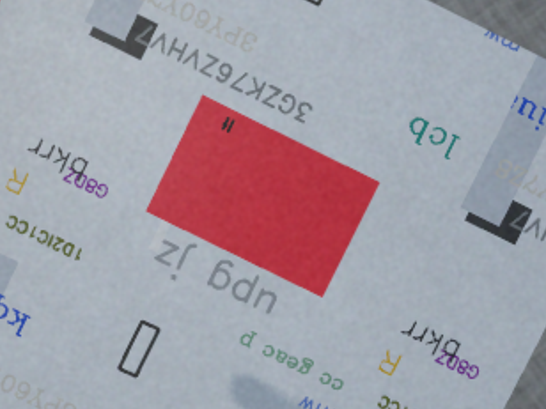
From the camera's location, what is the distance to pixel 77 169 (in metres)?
0.19

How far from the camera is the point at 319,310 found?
0.626 ft

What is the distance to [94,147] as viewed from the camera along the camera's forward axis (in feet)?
0.62

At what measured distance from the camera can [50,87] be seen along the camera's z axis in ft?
0.61

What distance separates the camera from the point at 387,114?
18.2 centimetres

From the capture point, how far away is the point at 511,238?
0.605 ft

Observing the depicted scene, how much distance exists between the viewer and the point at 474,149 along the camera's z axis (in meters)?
0.18
